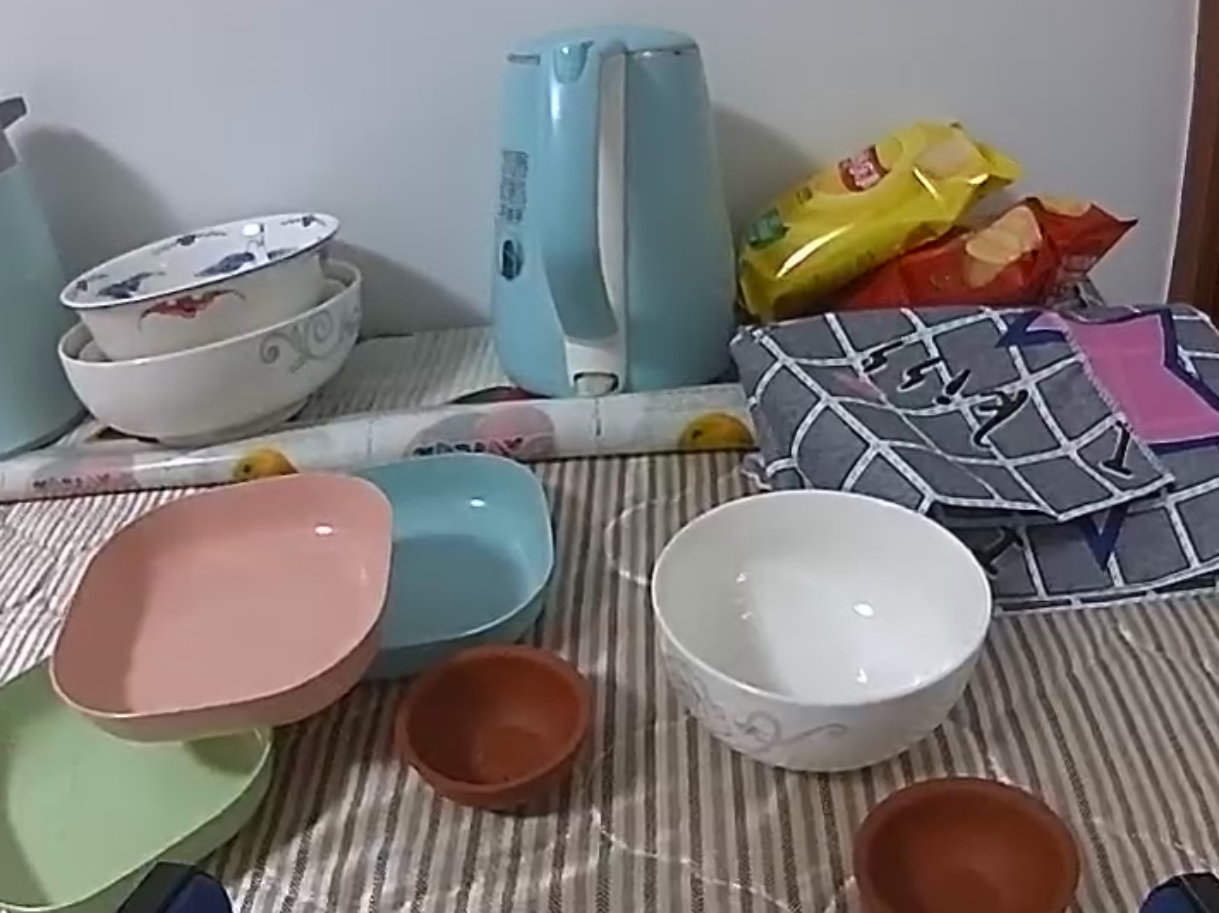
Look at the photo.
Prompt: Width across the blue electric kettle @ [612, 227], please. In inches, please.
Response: Approximately 5.0 inches.

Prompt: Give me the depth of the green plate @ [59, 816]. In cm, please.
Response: 36.8 centimetres or so.

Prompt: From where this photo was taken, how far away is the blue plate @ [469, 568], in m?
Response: Somewhere near 0.487 metres.

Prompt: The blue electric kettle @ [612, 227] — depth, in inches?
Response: Around 20.8 inches.

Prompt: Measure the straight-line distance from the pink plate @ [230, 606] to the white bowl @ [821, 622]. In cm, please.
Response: Estimated: 24.9 centimetres.

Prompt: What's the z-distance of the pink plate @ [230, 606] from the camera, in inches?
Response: Close to 16.7 inches.

